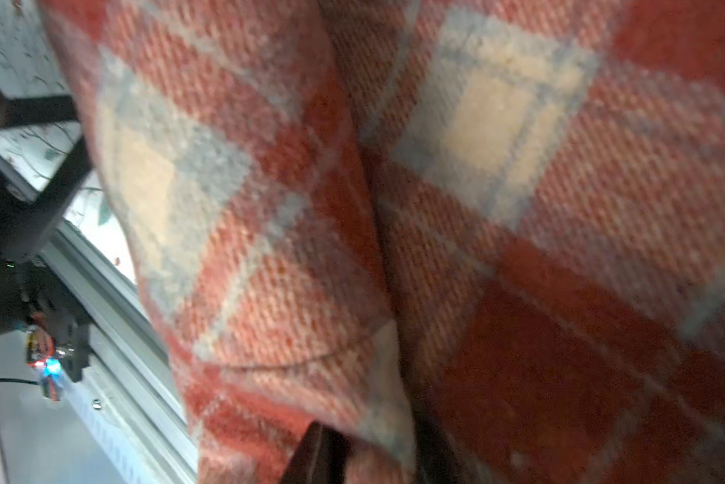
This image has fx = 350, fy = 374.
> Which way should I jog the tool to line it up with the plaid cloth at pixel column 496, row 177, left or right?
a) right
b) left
a) right
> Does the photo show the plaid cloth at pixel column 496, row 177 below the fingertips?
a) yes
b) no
b) no
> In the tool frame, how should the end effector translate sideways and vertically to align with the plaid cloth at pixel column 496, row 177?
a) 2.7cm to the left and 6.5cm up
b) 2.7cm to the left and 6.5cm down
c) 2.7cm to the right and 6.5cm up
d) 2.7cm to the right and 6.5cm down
c) 2.7cm to the right and 6.5cm up
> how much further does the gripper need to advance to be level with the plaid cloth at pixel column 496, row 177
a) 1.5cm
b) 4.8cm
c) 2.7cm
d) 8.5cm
a) 1.5cm
